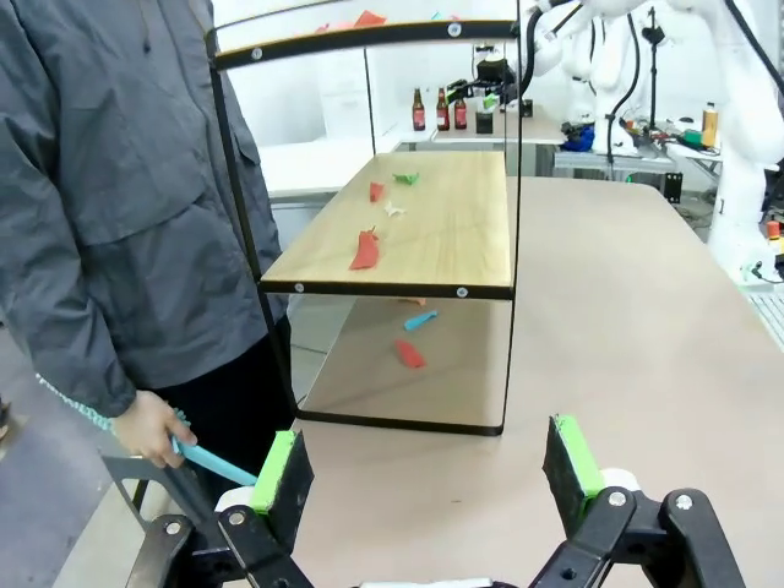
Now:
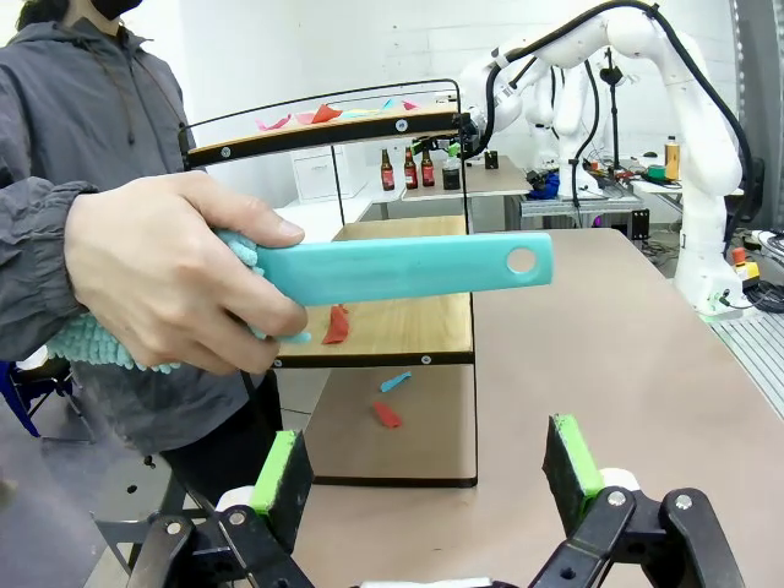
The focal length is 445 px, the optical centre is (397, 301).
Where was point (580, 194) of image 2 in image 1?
[614, 150]
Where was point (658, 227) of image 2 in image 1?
[688, 194]
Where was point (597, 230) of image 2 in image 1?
[635, 185]
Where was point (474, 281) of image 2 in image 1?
moved
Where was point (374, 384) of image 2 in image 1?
[398, 320]
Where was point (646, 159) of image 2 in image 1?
[682, 124]
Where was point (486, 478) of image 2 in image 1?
[513, 428]
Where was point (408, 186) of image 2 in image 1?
[439, 128]
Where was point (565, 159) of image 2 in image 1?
[601, 114]
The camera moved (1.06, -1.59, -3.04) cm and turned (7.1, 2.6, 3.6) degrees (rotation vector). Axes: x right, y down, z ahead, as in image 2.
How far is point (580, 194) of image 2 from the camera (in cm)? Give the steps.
Match in image 1: (614, 150)
Lens distortion: too large to triangulate
Depth ≈ 195.5 cm
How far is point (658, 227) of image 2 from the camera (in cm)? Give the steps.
Match in image 1: (688, 194)
Lens distortion: too large to triangulate
Depth ≈ 362.1 cm
